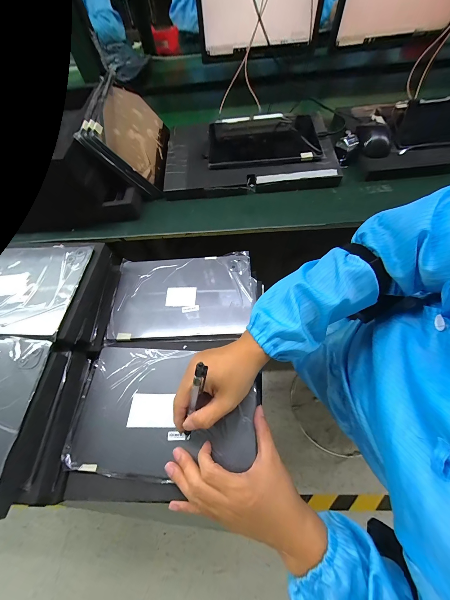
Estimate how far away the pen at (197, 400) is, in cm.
27.9
